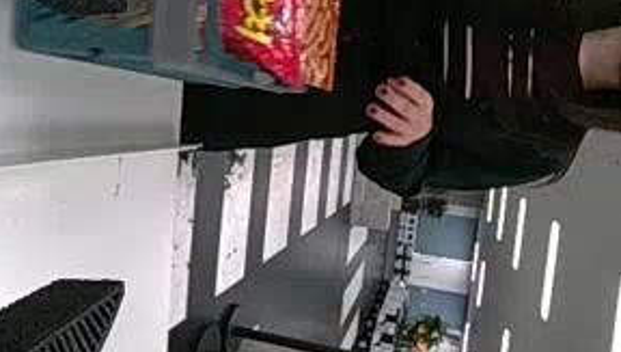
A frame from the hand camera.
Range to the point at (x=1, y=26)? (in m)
0.422 m.
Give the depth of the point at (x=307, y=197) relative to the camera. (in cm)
438.0 cm.
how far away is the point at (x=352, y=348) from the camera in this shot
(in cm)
883.6 cm.
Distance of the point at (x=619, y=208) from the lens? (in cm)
412.0 cm.
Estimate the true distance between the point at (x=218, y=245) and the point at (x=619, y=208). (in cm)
352.2 cm.
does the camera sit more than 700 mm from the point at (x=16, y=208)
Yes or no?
No.
